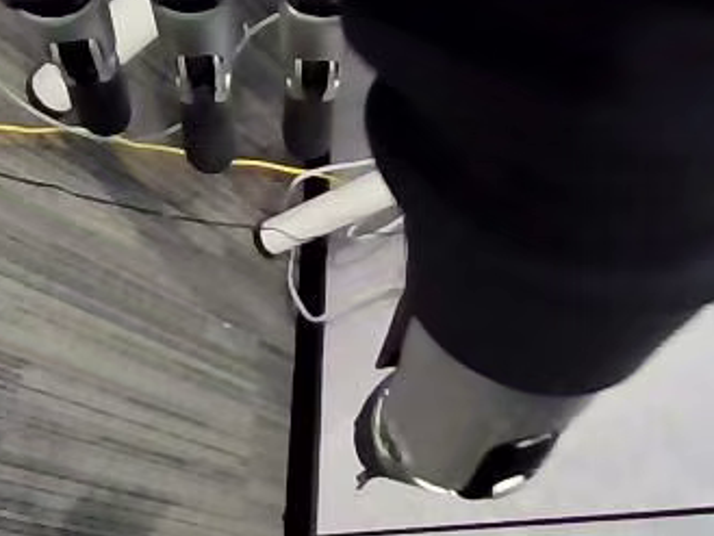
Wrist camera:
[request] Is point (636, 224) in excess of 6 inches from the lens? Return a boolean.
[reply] false
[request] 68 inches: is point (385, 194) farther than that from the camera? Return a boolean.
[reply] false
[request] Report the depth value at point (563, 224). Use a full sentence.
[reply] Point (563, 224) appears at a camera distance of 2.7 inches.
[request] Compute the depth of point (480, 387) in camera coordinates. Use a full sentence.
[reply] The photo places point (480, 387) at a depth of 3.9 inches.
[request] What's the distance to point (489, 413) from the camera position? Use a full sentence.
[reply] The estimated depth of point (489, 413) from the camera is 4.1 inches.
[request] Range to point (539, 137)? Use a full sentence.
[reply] Point (539, 137) lies at roughly 2.4 inches from the camera.
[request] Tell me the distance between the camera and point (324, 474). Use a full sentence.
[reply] From the look of it, point (324, 474) is 33.5 inches from the camera.
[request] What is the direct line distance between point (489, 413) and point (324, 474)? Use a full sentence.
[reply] A string stretched from point (489, 413) to point (324, 474) would measure 31.1 inches.
